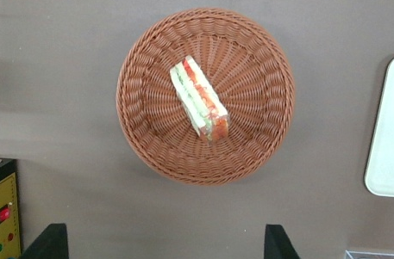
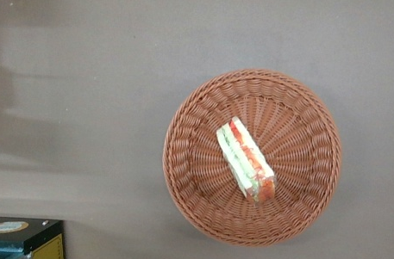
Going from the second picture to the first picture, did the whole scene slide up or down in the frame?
up
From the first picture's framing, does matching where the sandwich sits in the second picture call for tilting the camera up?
yes
